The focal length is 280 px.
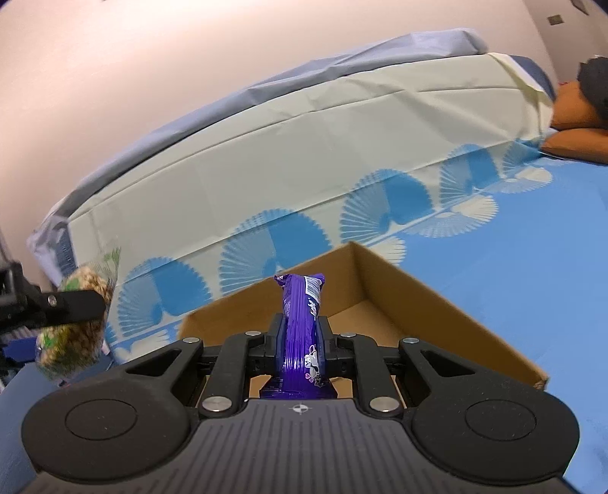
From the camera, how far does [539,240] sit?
1.262 feet

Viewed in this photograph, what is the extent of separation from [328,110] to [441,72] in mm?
418

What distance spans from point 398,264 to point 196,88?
2.348 ft

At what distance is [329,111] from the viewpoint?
0.637 m

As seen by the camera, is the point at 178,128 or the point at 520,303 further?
the point at 178,128

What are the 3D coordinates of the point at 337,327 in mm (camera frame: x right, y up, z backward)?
(53, -107, -407)

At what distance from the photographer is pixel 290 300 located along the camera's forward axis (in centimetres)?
14.5

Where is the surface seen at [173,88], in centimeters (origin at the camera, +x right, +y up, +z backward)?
(-37.3, 48.5, -66.7)

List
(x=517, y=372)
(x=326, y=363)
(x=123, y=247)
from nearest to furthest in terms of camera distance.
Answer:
(x=326, y=363) → (x=517, y=372) → (x=123, y=247)

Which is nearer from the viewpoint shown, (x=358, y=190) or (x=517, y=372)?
(x=517, y=372)

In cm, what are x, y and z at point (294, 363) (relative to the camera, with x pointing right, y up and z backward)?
(-0.3, -4.3, -10.7)

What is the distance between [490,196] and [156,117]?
959 mm

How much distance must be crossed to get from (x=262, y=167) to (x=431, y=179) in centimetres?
43.5

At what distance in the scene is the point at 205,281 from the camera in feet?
2.061

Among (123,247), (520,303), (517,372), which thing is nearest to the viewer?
(517,372)

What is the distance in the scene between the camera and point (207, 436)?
0.148ft

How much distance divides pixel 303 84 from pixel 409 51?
0.387 metres

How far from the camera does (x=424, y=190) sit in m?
0.675

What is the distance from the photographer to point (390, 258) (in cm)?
57.3

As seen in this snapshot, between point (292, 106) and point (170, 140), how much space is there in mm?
312

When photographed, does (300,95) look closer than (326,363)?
No

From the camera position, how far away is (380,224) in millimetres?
673

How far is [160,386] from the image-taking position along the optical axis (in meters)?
0.059
